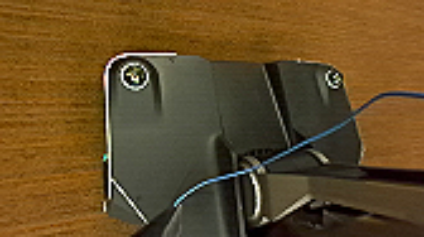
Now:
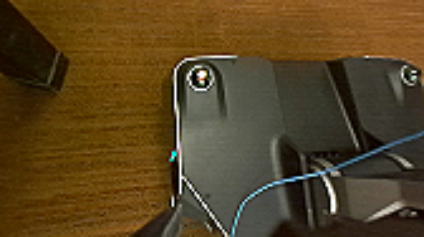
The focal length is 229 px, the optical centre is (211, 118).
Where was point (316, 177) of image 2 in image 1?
[245, 175]
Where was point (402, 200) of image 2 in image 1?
[311, 193]
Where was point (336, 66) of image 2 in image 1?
[272, 68]
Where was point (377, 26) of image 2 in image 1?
[314, 32]
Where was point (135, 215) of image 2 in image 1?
[69, 221]
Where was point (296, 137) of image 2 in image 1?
[232, 136]
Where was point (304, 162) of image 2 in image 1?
[235, 160]
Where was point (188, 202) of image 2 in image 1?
[117, 205]
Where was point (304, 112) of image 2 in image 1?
[241, 111]
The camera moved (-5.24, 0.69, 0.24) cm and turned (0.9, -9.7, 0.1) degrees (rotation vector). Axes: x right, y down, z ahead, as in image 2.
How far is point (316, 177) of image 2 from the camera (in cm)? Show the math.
Same point in image 1: (245, 175)
Lens distortion: small
Corrected for the turn = (245, 175) rotated by (-0.9, 9.7, -0.1) degrees = (286, 181)
Disparity in x = 286 − 316 = -30 px
Pixels from centre = 286 − 211 = 75 px
Depth = (focal length × move right − pixels from centre × move ahead) ÷ disparity = (229 × (-5.24) − 75 × 0.24) ÷ (-30) = (-1199.96 − 18) ÷ (-30) = -1217.96 ÷ (-30) = 40.6 cm
